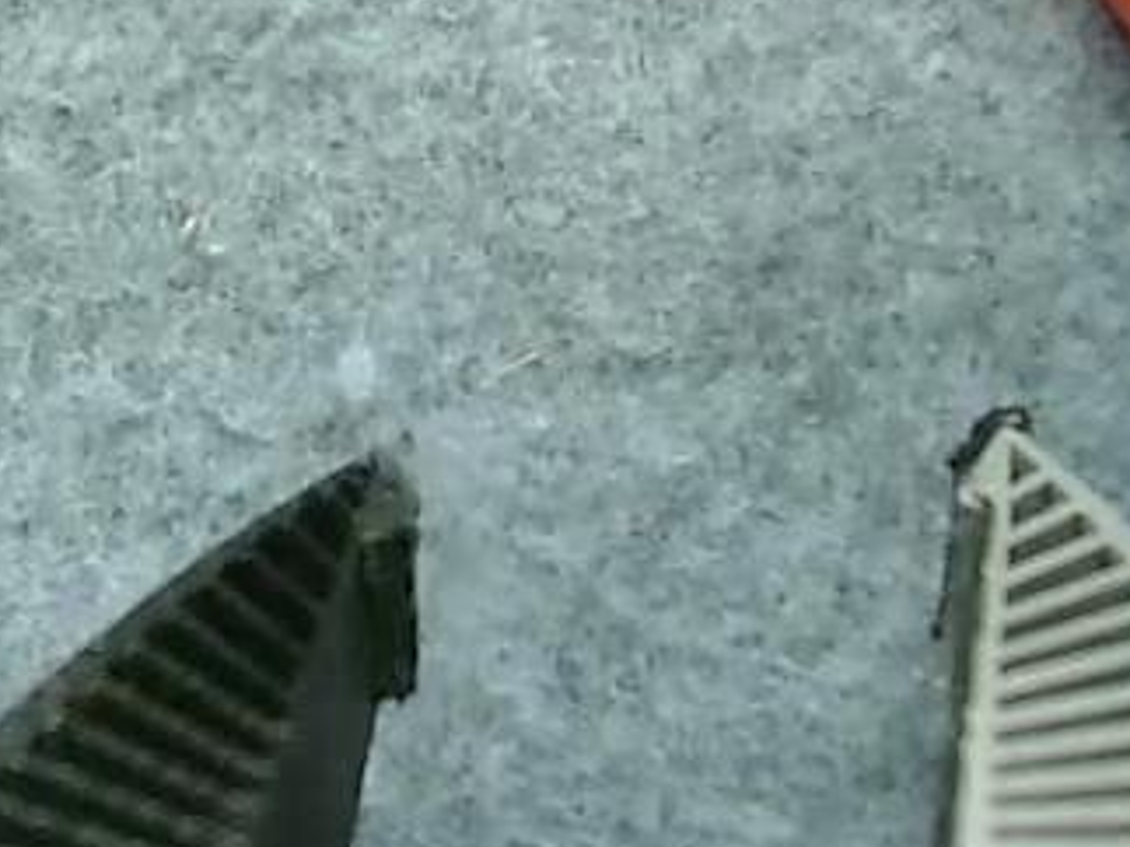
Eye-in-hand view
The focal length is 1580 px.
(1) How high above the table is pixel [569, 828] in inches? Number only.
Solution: 0.0
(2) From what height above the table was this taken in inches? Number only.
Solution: 5.8
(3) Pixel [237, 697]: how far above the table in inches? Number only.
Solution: 2.0
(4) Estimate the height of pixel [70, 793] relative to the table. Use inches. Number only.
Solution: 2.5
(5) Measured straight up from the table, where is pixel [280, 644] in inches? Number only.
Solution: 1.9
